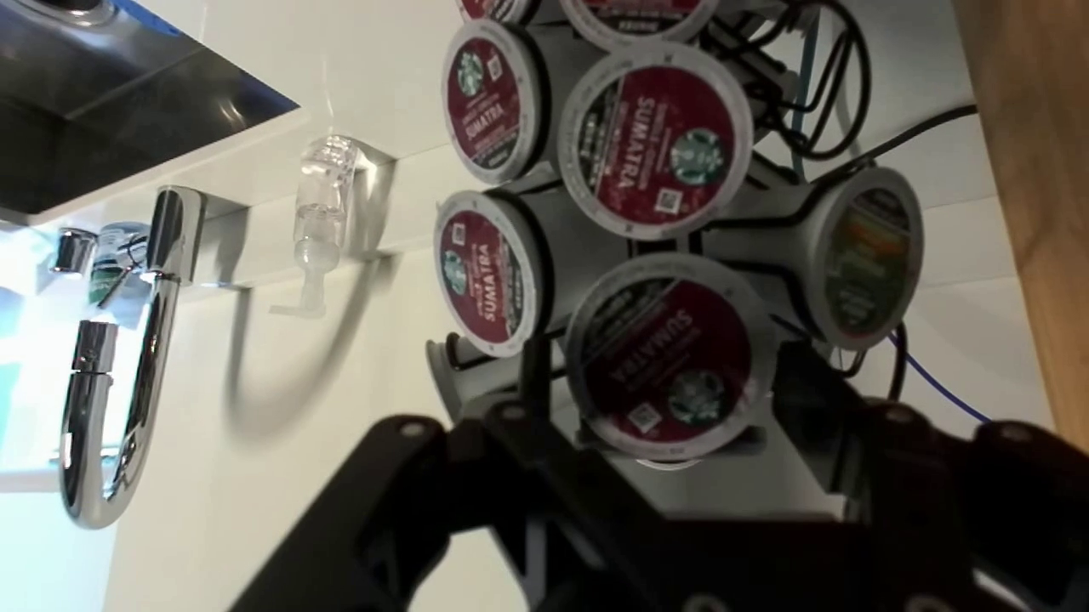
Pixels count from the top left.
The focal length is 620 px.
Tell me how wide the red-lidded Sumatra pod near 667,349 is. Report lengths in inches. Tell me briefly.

Probably around 1.9 inches.

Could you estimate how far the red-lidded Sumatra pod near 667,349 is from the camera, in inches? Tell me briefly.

Depth: 5.7 inches.

